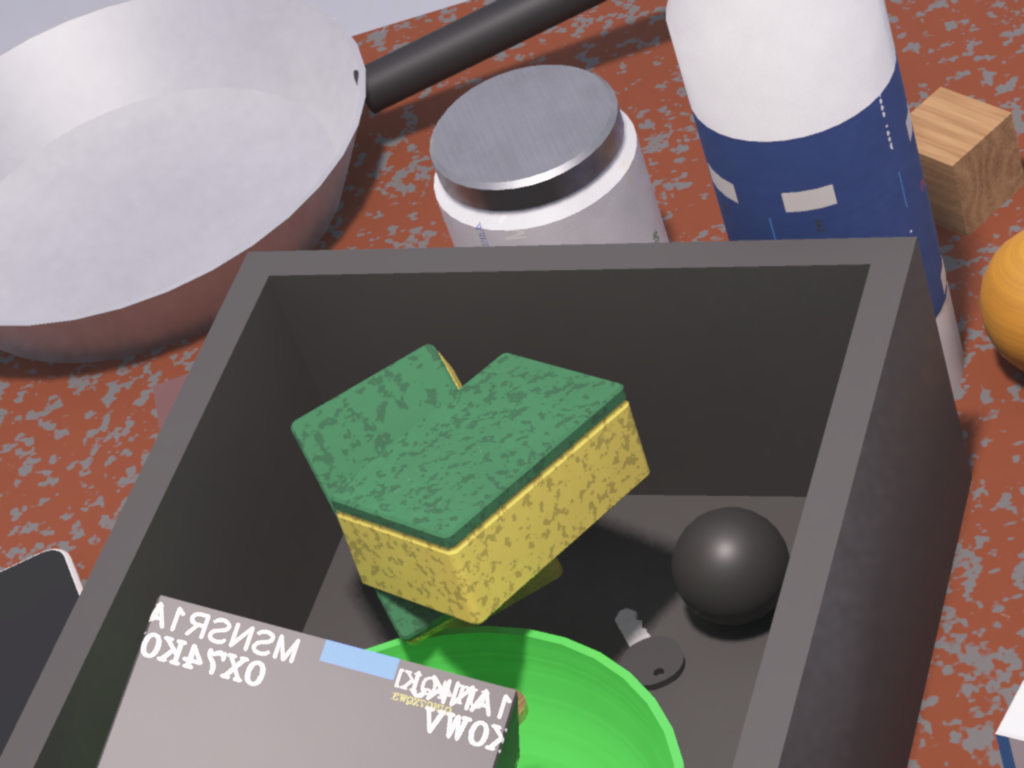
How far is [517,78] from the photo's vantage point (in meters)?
1.184

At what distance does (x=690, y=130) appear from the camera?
1.292m

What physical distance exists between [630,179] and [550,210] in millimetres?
37

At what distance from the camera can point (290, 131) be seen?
136.7 cm

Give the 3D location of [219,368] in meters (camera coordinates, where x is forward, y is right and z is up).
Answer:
(1.062, -0.107, 0.006)

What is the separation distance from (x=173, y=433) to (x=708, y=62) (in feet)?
0.759

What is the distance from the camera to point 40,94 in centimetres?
141.2

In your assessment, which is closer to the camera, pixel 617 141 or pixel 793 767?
pixel 793 767

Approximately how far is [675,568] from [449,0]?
1.738 m

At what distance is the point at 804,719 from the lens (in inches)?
34.70

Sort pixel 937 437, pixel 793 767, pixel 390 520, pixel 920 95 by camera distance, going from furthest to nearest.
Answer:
1. pixel 920 95
2. pixel 937 437
3. pixel 390 520
4. pixel 793 767

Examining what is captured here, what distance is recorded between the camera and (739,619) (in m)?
1.045

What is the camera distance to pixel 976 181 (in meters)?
1.181

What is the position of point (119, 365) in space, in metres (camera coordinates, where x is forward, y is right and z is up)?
(1.278, -0.172, 0.008)

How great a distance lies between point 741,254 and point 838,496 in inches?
5.18

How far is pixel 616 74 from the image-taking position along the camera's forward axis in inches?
52.66

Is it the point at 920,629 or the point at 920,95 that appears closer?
the point at 920,629
